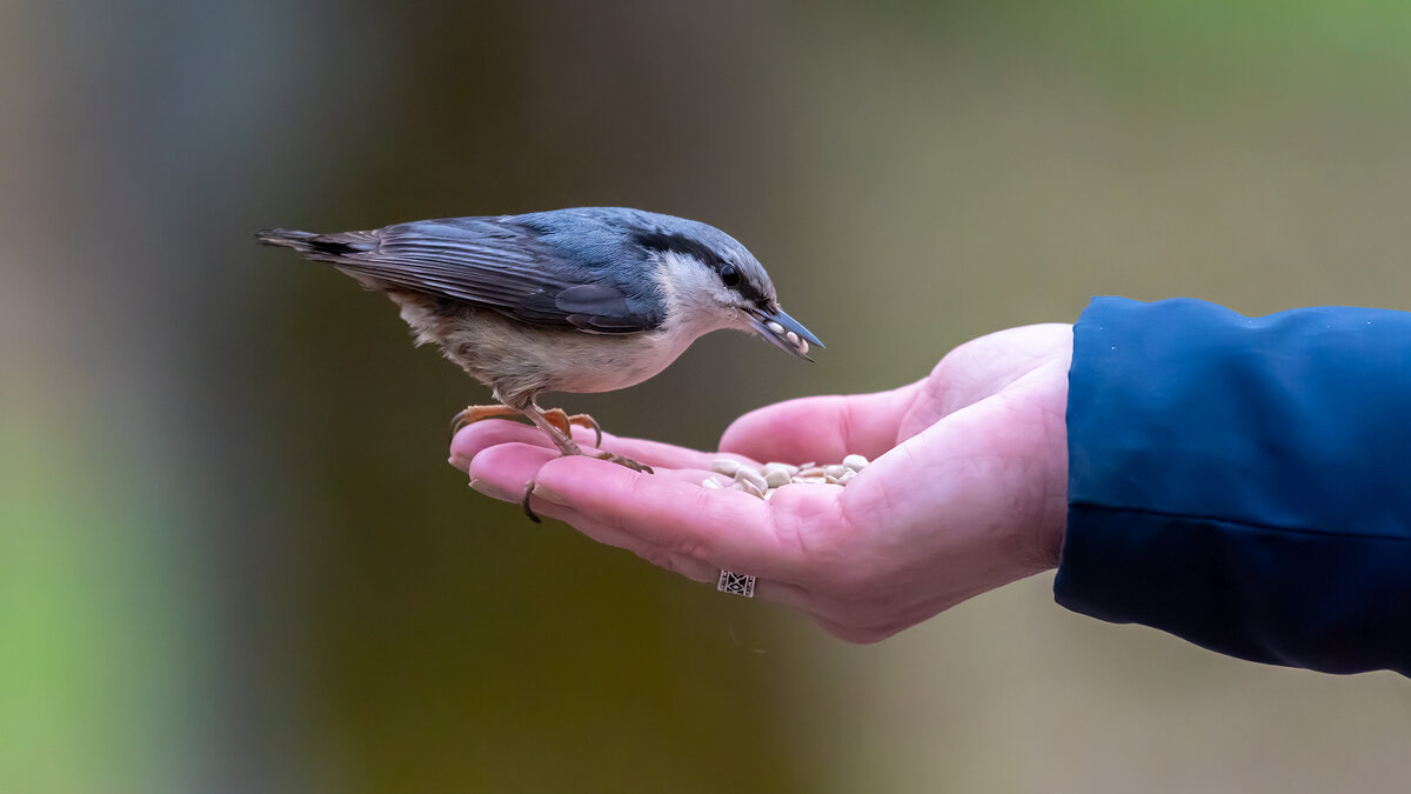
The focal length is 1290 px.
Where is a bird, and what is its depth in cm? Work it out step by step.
Location: (560, 300)
Edge pixels: (255, 237), (818, 342)
Span in the image = √((818 − 255)² + (342 − 237)²) = 573 px
Real span ≈ 13.0 cm
Depth = focal length × real span / span in the image = 1290 × 13.0 / 573 = 29.3 cm
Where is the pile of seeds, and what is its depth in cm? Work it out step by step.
Location: (781, 475)
Edge pixels: (701, 482), (867, 464)
Span in the image = √((867 − 701)² + (482 − 464)²) = 167 px
Real span ≈ 4.0 cm
Depth = focal length × real span / span in the image = 1290 × 4.0 / 167 = 30.9 cm
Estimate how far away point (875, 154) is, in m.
0.436
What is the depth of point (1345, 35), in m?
0.394
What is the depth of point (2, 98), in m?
0.340
